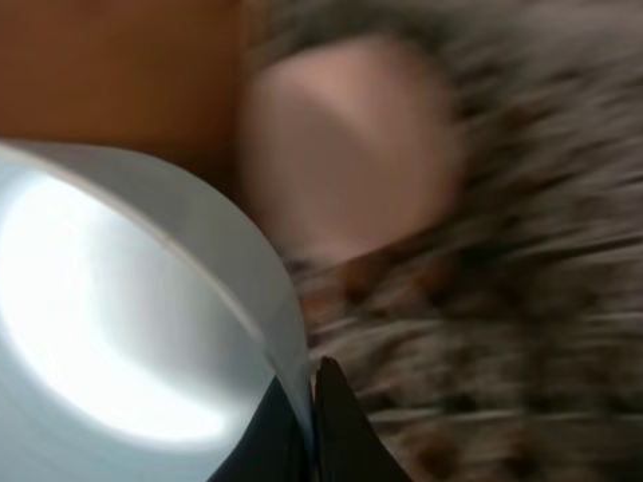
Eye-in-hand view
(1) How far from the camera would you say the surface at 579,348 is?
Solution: 12.0 inches
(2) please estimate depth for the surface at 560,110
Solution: 13.0 inches
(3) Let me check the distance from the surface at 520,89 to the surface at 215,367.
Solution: 12.4 inches
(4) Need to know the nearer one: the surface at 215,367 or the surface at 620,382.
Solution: the surface at 215,367
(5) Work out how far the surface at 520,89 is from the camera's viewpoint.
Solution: 13.1 inches
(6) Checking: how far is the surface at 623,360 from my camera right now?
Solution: 12.1 inches
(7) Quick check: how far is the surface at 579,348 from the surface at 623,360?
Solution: 1.2 inches
